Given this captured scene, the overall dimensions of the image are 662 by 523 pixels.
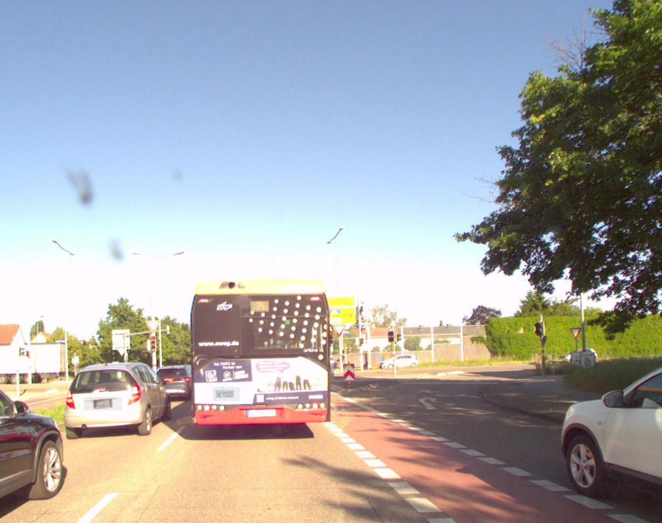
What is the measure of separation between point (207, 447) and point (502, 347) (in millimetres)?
64482

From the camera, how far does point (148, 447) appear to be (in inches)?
326

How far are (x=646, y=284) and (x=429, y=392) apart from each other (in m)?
8.27

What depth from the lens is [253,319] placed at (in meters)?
9.02

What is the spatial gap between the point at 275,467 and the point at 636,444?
13.6 ft

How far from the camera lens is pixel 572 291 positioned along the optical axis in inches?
759

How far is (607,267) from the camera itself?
20330 millimetres

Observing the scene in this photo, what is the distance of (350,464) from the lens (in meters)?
6.96

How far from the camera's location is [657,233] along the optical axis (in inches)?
521

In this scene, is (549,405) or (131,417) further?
(549,405)

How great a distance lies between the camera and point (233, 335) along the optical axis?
890cm

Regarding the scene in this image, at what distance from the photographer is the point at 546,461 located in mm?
7575

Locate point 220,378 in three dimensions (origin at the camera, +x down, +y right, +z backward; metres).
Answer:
(2.04, -2.00, -8.74)

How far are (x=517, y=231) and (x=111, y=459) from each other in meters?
11.2

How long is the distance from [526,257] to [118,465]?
12955 mm

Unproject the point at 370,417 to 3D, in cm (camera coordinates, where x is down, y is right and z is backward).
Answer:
(395, 98, -1291)

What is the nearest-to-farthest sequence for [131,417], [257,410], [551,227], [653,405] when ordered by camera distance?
[653,405] < [257,410] < [131,417] < [551,227]

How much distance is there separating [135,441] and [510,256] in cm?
1154

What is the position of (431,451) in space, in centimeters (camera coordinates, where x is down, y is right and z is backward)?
(302, 160, -812)

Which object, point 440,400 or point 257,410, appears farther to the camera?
point 440,400

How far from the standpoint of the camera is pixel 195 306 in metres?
8.97

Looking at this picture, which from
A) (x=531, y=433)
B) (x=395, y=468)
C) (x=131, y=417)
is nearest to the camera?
(x=395, y=468)

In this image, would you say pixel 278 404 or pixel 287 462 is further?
pixel 278 404
